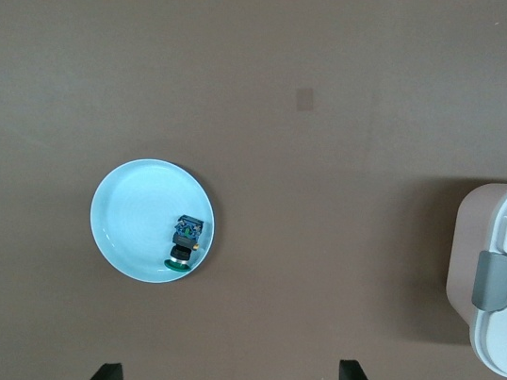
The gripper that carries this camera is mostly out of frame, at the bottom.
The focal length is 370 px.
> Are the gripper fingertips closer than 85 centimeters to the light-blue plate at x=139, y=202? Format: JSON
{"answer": true}
